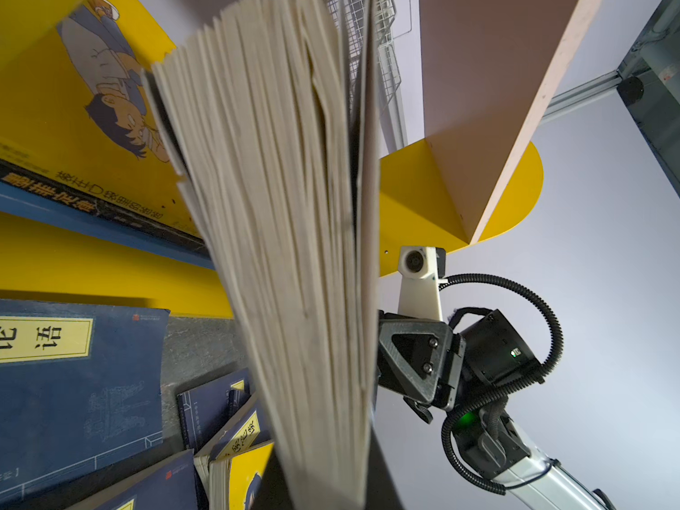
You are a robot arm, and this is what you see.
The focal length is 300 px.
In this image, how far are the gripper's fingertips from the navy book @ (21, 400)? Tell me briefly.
Looks like 0.248 meters.

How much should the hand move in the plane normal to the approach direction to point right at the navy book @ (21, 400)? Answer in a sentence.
You'd move 0.212 meters left and 0.095 meters down.

